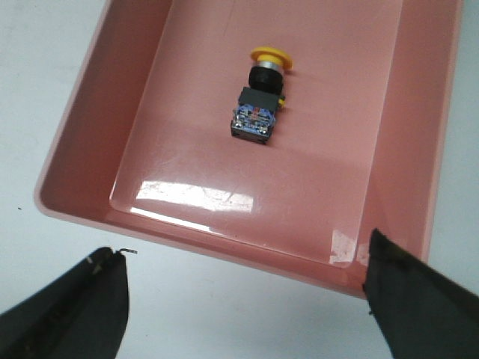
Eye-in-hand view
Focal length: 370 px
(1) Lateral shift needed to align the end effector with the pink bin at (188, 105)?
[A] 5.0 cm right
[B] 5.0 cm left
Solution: B
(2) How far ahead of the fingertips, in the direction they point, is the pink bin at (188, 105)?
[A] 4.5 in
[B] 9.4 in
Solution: B
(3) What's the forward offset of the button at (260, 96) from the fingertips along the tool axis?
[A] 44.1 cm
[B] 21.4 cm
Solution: B
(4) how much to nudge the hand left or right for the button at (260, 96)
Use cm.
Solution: 1.5 cm right.
